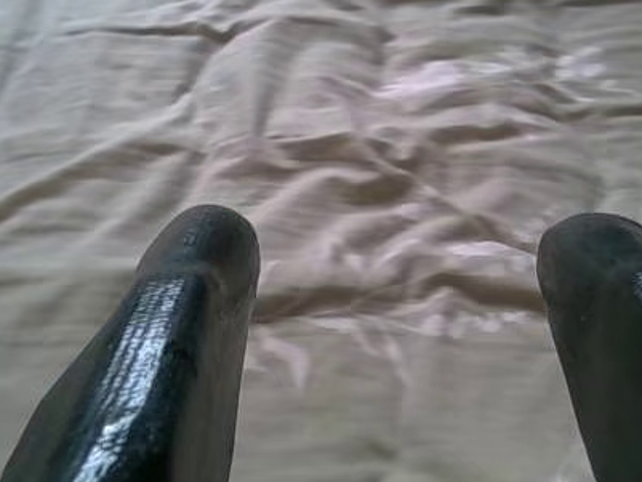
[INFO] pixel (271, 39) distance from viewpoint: 516 millimeters
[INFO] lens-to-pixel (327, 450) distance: 339 millimeters
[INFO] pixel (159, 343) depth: 65 millimeters
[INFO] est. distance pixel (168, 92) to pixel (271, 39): 96 millimeters
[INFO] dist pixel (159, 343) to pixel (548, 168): 427 millimeters
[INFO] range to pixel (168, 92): 484 millimeters
